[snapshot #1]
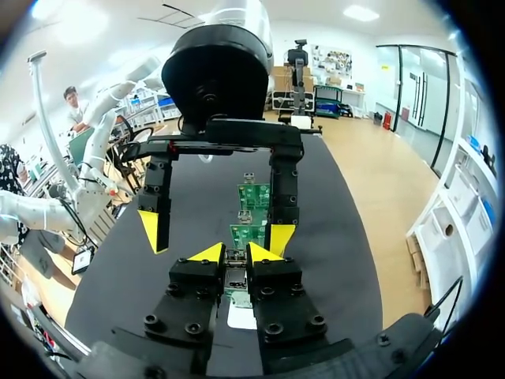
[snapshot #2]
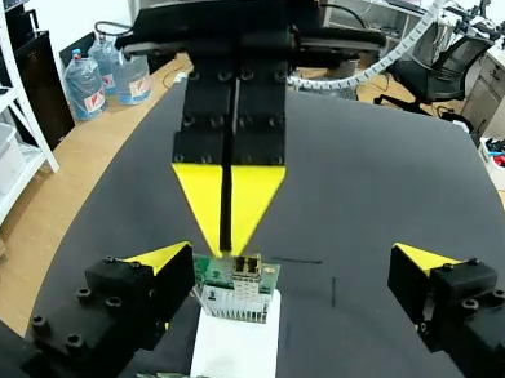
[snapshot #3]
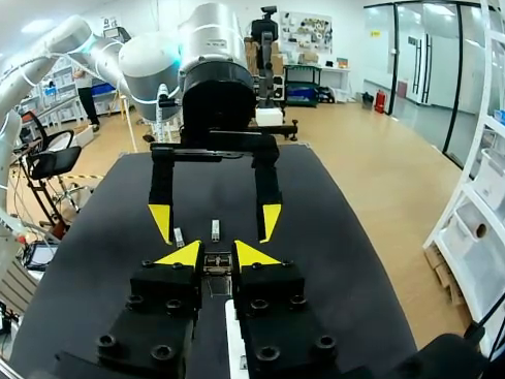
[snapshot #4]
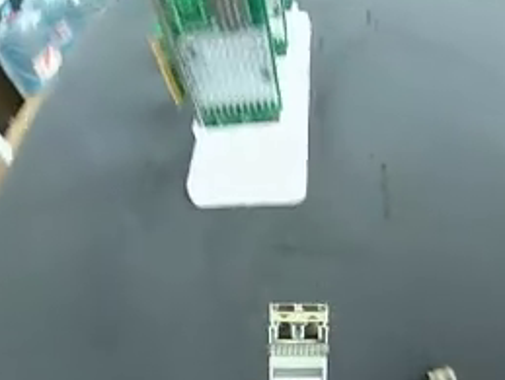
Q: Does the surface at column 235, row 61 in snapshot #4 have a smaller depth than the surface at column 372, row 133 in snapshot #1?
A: Yes
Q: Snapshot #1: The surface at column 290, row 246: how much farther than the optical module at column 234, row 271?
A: Around 0.211 metres
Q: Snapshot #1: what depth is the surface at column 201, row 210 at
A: Around 0.419 metres
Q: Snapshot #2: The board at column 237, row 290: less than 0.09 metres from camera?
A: No
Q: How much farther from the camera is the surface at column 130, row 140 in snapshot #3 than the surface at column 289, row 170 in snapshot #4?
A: 2.260 metres
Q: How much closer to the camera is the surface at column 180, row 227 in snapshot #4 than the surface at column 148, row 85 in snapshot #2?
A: 1.552 metres
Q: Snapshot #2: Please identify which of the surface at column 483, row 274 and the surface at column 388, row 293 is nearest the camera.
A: The surface at column 483, row 274
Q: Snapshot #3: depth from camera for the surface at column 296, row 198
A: Around 0.516 metres
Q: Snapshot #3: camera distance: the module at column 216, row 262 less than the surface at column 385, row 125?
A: Yes
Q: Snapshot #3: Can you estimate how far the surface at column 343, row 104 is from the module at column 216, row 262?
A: Around 4.458 metres
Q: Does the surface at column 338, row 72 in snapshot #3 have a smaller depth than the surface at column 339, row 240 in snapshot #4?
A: No
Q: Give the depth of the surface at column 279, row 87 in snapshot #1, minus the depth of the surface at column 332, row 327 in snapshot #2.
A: 2.695 metres
